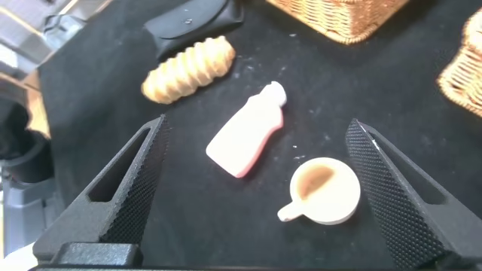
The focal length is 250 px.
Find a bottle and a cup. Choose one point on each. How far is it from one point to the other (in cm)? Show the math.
Bottle: pixel (235, 147), depth ≈ 27.1 cm
Cup: pixel (325, 184), depth ≈ 23.7 cm
Offset in the image plane ≈ 9.5 cm
Depth offset = 27.1 - 23.7 = 3.4 cm
Straight-line distance = √(offset in the image plane² + depth offset²) = √(9.5² + 3.4²) = 10.1 cm
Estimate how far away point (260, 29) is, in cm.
36.6
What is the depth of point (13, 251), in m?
0.396
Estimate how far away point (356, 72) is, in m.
0.279
